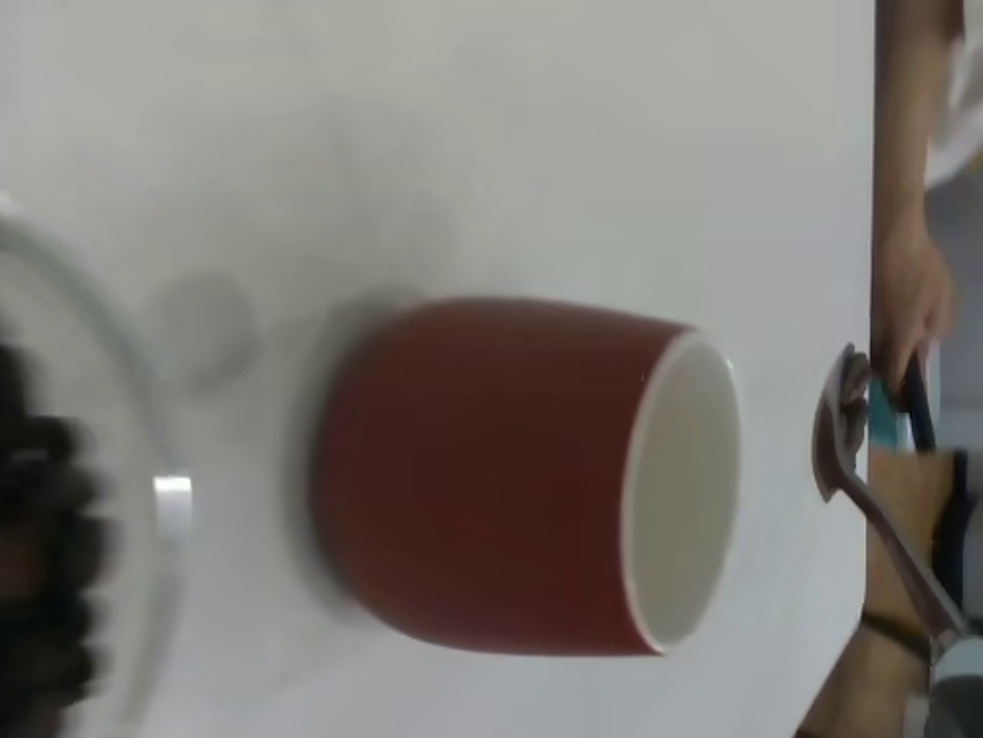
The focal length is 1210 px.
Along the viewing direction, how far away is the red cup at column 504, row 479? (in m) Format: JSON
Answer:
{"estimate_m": 0.272}
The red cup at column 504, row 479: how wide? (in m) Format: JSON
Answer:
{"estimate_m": 0.112}
